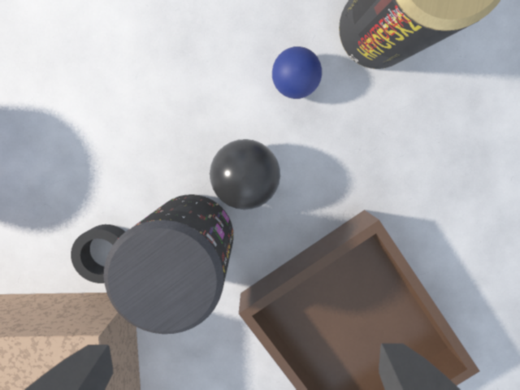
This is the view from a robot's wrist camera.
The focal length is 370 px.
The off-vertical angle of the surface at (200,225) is 0°.
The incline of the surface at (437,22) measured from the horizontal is 44°.
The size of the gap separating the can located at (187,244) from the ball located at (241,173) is 0.9 cm.
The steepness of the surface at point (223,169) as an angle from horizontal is 37°.
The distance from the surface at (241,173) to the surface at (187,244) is 7.2 cm.
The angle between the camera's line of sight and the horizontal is 81°.
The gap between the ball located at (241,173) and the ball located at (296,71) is 4.2 cm.
